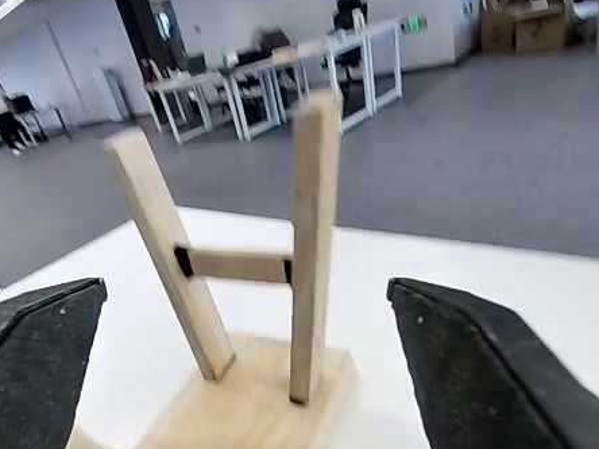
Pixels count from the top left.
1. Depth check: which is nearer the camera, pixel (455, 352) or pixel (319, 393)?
Pixel (455, 352).
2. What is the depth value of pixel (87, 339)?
86 millimetres.
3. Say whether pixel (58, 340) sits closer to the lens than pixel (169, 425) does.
Yep.
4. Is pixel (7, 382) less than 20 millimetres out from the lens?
Nope.
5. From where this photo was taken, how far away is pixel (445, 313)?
78 millimetres.
